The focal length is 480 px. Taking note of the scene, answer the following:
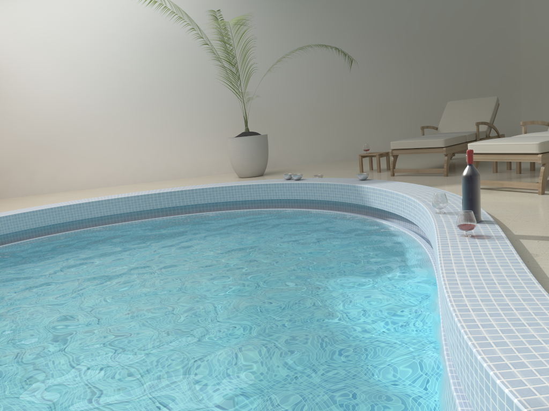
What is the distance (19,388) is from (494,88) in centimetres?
919

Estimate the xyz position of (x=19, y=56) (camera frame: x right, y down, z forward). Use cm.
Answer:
(-415, -242, 775)

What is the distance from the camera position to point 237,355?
2.20 meters

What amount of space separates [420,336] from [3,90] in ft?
26.2

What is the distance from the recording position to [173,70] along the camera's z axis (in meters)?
8.11

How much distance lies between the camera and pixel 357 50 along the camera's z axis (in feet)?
27.9

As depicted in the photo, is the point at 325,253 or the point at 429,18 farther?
the point at 429,18

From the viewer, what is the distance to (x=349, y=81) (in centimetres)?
857

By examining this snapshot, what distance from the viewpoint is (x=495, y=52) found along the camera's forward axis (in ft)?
29.1

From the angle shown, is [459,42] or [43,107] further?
[459,42]

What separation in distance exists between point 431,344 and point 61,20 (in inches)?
311

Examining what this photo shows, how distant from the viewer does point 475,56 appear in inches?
348

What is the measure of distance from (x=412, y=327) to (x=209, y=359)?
3.23 feet

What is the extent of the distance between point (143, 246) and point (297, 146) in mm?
4603

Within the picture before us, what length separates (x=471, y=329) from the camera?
149 cm

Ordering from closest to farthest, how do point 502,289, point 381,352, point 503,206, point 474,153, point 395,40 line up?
1. point 502,289
2. point 381,352
3. point 503,206
4. point 474,153
5. point 395,40

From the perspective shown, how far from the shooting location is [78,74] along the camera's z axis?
7914mm

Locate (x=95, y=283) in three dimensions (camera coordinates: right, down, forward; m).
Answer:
(-1.34, 0.59, 3.54)

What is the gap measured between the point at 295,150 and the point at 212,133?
1.51m

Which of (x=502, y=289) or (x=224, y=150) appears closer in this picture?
(x=502, y=289)

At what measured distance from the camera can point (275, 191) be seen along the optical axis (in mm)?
5837

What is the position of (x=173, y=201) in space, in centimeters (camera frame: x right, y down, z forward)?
(-129, -5, 608)

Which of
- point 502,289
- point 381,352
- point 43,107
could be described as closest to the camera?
point 502,289
